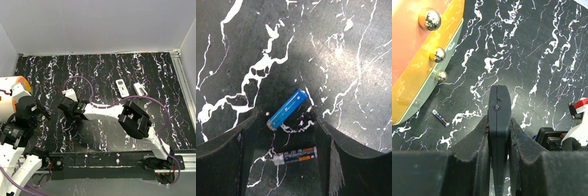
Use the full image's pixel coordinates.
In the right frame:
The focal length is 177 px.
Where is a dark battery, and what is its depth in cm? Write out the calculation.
Position in the image: (441, 118)
Opposite edges: (432, 110), (448, 125)
Size in the image = sqrt((448 - 432)^2 + (125 - 110)^2) = 22 px
Physical size ≈ 4.4 cm
Distance = focal length * physical size / size in the image = 177 * 4.4 / 22 = 35.4 cm
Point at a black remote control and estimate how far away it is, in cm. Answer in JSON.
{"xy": [499, 100], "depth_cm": 10.9}
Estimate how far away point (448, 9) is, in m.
0.232
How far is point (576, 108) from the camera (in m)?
0.251
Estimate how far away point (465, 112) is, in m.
0.377
